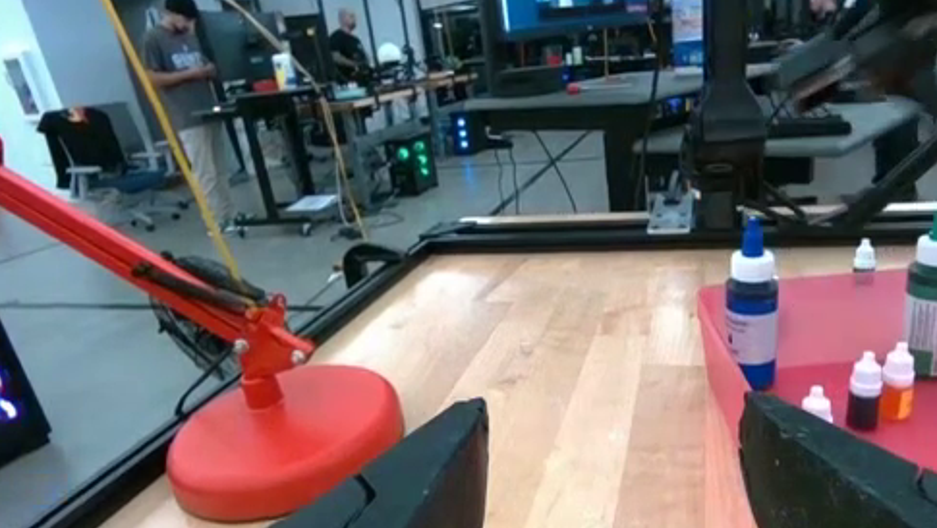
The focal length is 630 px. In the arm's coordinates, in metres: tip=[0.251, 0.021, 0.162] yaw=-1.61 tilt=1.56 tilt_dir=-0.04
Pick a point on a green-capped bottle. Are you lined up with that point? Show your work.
Green-capped bottle: at (934, 308)
Where the gripper would land, going straight down: below the picture
Offset right in the picture ≈ 0.225 m
Offset up in the picture ≈ 0.273 m
Picture right, in the arm's axes = (cos(yaw), sin(yaw)) = (cos(-1.61), sin(-1.61)) = (-0.039, -0.999)
Picture up, in the arm's axes = (-sin(yaw), cos(yaw)) = (0.999, -0.039)
Move = offset right × picture right + offset up × picture up = 0.225 × (-0.039, -0.999) + 0.273 × (0.999, -0.039) = (0.264, -0.235) m
Goal = tip + move = (0.251, 0.021) + (0.264, -0.235) = (0.515, -0.214) m
Length of the move = √(0.264² + (-0.235)²) = 0.353 m
Lined up (within 0.02 m)? 0.353 ≥ 0.02, so no
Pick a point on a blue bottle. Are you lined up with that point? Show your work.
Blue bottle: at (752, 316)
Where the gripper would land, going straight down: below the picture
Offset right in the picture ≈ 0.114 m
Offset up in the picture ≈ 0.287 m
Picture right, in the arm's axes = (cos(yaw), sin(yaw)) = (cos(-1.61), sin(-1.61)) = (-0.039, -0.999)
Picture up, in the arm's axes = (-sin(yaw), cos(yaw)) = (0.999, -0.039)
Move = offset right × picture right + offset up × picture up = 0.114 × (-0.039, -0.999) + 0.287 × (0.999, -0.039) = (0.282, -0.125) m
Goal = tip + move = (0.251, 0.021) + (0.282, -0.125) = (0.533, -0.104) m
Length of the move = √(0.282² + (-0.125)²) = 0.308 m
Lined up (within 0.02 m)? 0.308 ≥ 0.02, so no
